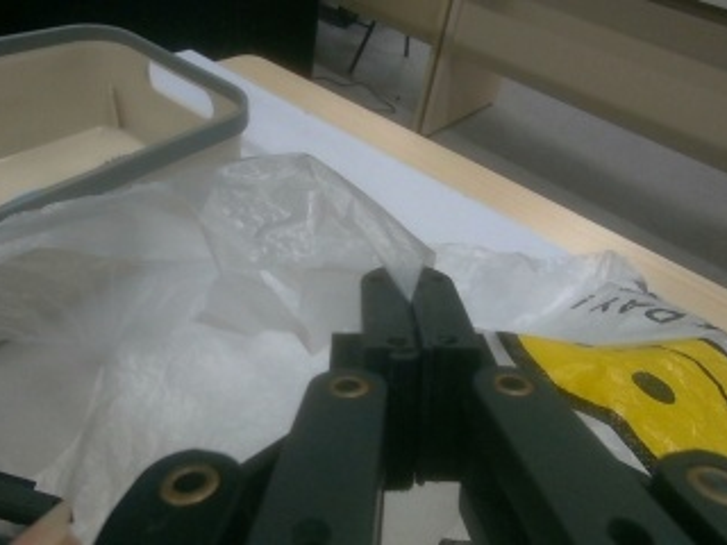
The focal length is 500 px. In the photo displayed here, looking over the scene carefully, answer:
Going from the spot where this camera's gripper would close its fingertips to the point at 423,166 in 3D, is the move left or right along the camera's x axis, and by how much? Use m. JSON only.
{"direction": "right", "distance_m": 0.056}

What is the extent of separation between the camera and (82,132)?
1.452 feet

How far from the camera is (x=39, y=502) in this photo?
0.201m

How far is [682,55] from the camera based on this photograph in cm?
128.3

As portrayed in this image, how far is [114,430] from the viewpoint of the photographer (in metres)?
0.256

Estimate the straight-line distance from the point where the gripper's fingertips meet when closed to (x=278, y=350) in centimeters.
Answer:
20.3

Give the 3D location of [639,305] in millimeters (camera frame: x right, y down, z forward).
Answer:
(141, 17, 253)

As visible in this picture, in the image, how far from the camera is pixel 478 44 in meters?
1.593

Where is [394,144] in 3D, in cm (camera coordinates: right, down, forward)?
(3.4, -14.2, 54.8)

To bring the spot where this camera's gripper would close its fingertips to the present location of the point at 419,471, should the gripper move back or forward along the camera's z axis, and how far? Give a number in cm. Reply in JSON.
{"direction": "back", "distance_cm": 3.1}

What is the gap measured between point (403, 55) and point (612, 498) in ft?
8.583

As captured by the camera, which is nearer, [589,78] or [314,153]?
[314,153]

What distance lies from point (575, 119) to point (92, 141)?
2312mm

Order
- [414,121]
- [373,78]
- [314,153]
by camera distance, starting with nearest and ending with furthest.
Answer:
1. [314,153]
2. [414,121]
3. [373,78]

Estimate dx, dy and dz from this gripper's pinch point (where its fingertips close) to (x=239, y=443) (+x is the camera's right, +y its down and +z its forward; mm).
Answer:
(-73, 84, 146)

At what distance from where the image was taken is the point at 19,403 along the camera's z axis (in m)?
0.259

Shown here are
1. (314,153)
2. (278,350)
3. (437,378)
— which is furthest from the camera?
(314,153)

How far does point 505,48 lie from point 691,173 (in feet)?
3.673

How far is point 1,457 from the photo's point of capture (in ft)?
0.785

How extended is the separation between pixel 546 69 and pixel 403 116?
2.048 ft

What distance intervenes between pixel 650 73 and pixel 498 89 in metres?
0.927

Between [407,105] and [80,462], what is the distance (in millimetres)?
2015

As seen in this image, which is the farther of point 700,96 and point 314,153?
point 700,96

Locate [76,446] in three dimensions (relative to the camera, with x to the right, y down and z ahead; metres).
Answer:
(-0.146, 0.088, 0.247)

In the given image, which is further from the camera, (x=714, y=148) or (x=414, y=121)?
(x=414, y=121)

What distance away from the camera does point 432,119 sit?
75.52 inches

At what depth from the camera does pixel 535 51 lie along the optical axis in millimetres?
1504
